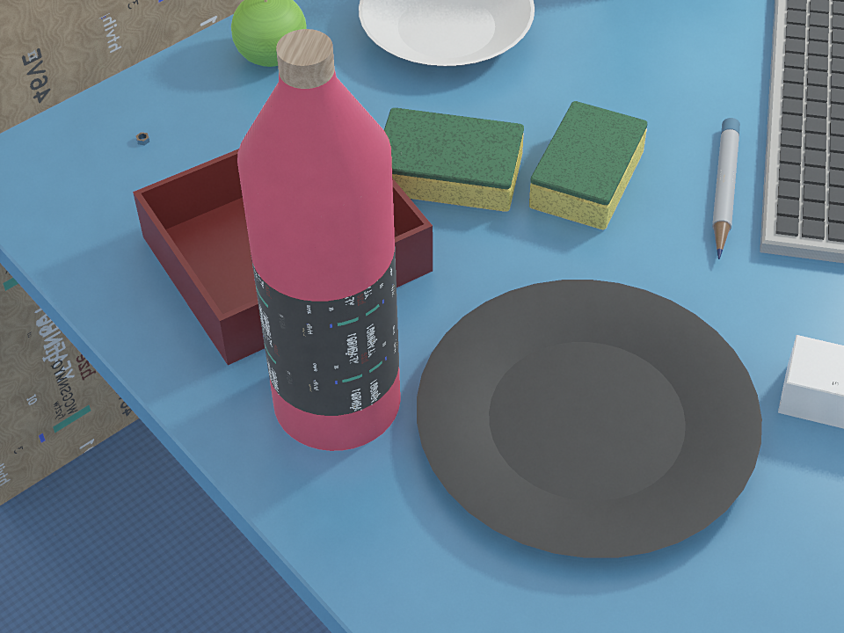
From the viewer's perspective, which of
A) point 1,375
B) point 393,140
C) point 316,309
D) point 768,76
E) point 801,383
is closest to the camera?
point 316,309

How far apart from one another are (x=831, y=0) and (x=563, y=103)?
262mm

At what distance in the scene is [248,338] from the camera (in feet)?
3.390

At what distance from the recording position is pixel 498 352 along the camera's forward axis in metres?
1.035

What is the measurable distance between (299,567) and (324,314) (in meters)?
0.170

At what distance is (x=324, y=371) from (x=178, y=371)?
157 millimetres

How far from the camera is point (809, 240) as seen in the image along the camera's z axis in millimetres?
1093

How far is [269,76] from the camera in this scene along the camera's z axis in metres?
1.238

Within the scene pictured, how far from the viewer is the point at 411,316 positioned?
1068mm

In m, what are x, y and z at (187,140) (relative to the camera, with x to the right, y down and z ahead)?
(-0.189, -0.142, 1.190)

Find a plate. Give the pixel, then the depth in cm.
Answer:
(589, 418), 100.3 cm

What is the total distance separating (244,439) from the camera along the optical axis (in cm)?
100.0

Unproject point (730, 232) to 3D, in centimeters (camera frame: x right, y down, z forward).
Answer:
(23.3, -6.4, 111.8)

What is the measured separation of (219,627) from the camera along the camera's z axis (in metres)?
1.715

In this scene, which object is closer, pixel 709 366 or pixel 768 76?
pixel 709 366

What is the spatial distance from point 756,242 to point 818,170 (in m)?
0.081

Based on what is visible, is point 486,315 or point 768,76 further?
point 768,76

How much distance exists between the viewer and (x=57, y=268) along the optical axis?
3.615 ft

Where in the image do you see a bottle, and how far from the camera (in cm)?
(323, 251), 84.1 cm
